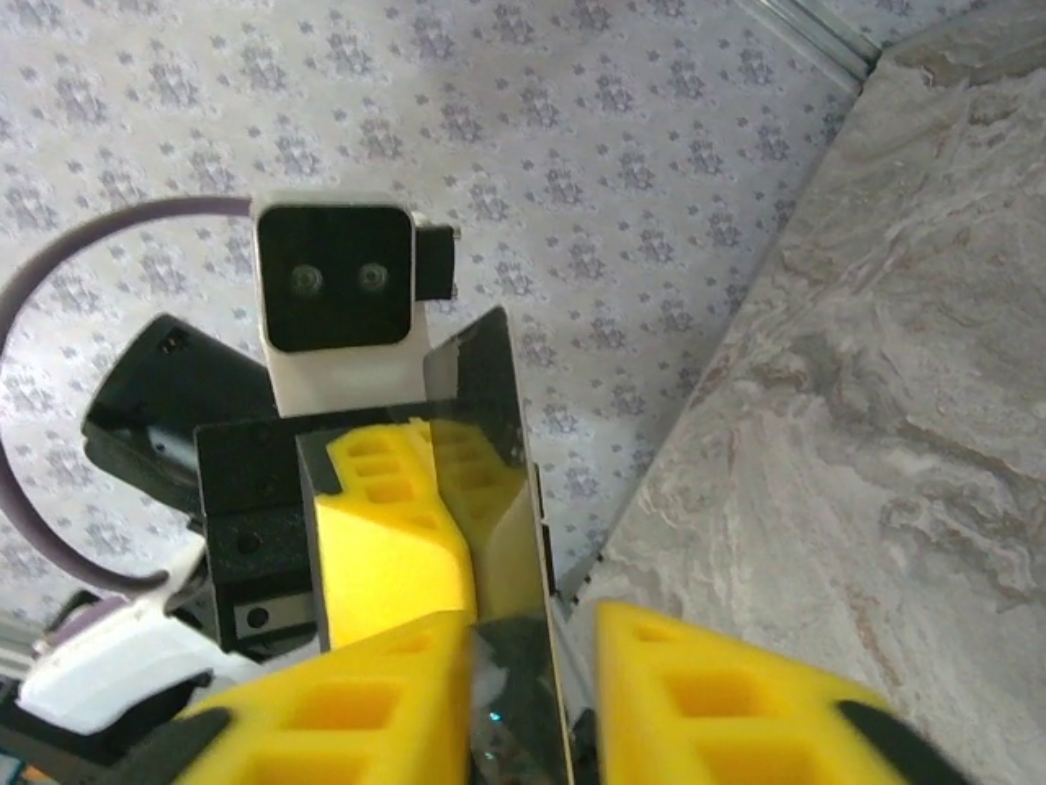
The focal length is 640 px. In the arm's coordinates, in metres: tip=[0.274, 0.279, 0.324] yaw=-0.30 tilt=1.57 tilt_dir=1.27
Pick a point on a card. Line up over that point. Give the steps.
Card: pixel (482, 426)
Spot straight below the gripper: (547, 642)
Error right in the image: about 0.014 m, ignoring height (the point only appears left of the landing spot because of the viewpoint)
Error up in the image: about 0.023 m
Image right, in the arm's axes = (cos(yaw), sin(yaw)) = (cos(-0.30), sin(-0.30)) = (0.955, -0.296)
Image up, in the arm's axes = (-sin(yaw), cos(yaw)) = (0.296, 0.955)
Move = error right * image right + error up * image up = 0.014 * (0.955, -0.296) + 0.023 * (0.296, 0.955) = (0.020, 0.018) m
Target = tip + move = (0.274, 0.279) + (0.020, 0.018) = (0.294, 0.297) m
Distance to move = sqrt(0.020^2 + 0.018^2) = 0.027 m
Lined up already (within 0.02 m)? 0.027 >= 0.02, so no
